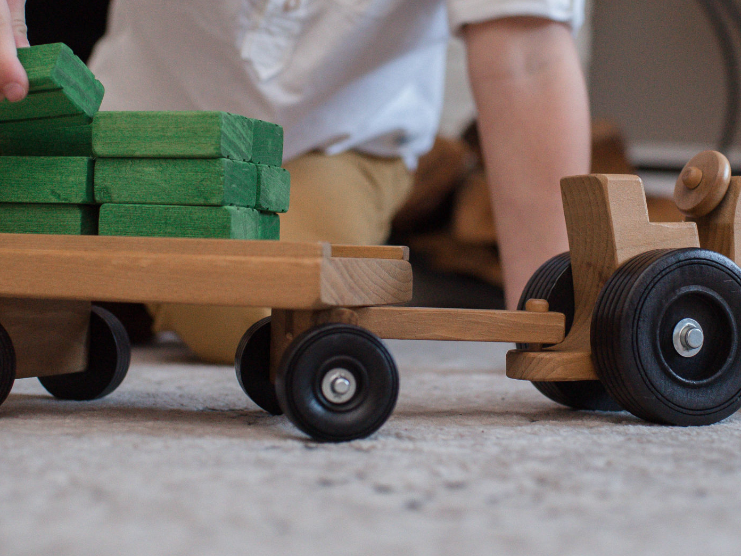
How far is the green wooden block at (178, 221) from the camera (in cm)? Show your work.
Edge pixels: (98, 219), (280, 224)
Physical size ≈ 9.3 cm
Apparent size = √((280 - 98)² + (224 - 219)²) = 182 px
Focal length ≈ 1080 px
Depth = focal length · physical size / apparent size = 1080 · 9.3 / 182 = 55.2 cm
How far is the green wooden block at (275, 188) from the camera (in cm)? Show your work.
Edge pixels: (272, 165), (273, 212)
Physical size ≈ 2.7 cm
Apparent size = √((273 - 272)² + (212 - 165)²) = 47 px
Depth = focal length · physical size / apparent size = 1080 · 2.7 / 47 = 62.0 cm
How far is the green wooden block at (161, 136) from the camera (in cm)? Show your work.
Edge pixels: (91, 133), (252, 137)
Physical size ≈ 8.3 cm
Apparent size = √((252 - 91)² + (137 - 133)²) = 161 px
Depth = focal length · physical size / apparent size = 1080 · 8.3 / 161 = 55.7 cm
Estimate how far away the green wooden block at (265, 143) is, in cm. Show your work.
Edge pixels: (267, 121), (267, 165)
Physical size ≈ 2.5 cm
Apparent size = 165 - 121 = 44 px
Depth = focal length · physical size / apparent size = 1080 · 2.5 / 44 = 61.4 cm
